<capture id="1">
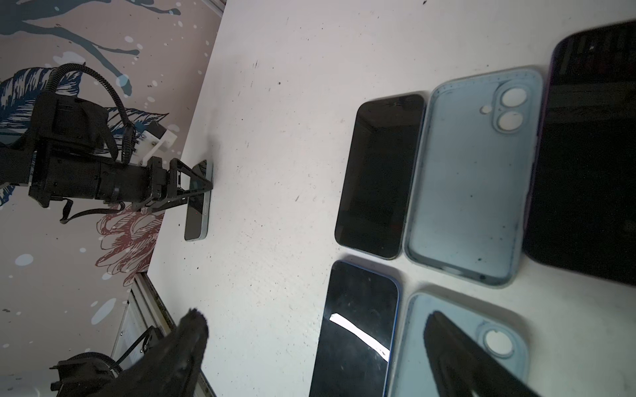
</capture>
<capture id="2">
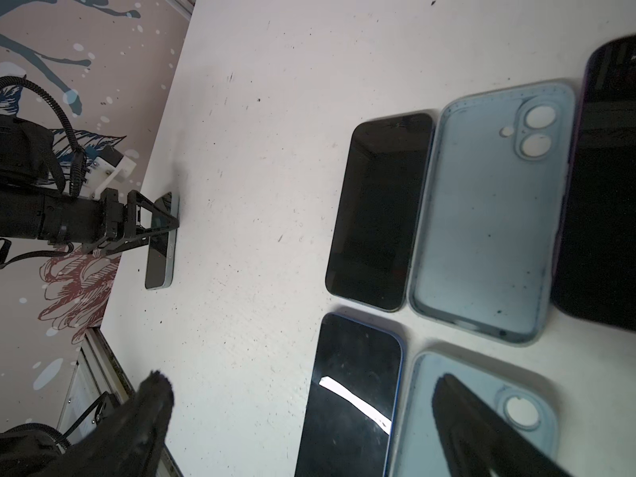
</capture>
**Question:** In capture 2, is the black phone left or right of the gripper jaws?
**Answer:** right

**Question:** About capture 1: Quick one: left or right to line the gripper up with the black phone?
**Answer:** right

